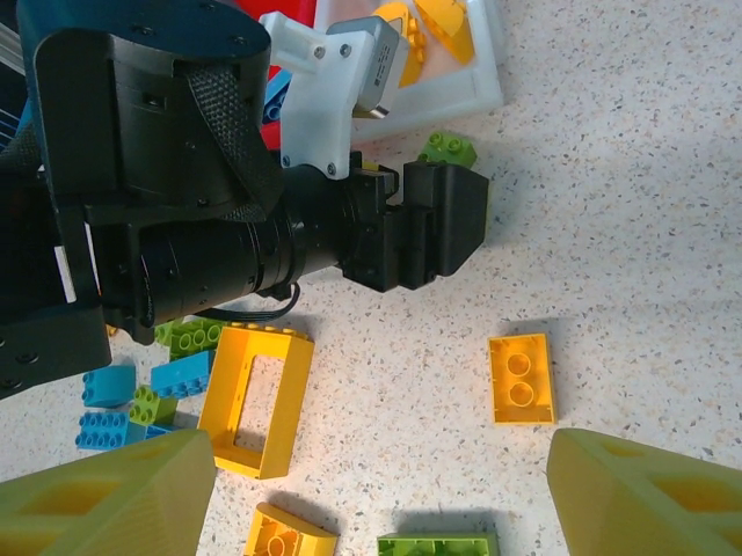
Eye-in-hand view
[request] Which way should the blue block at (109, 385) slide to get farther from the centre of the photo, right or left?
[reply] left
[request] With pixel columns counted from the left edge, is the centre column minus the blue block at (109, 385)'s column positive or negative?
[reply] positive
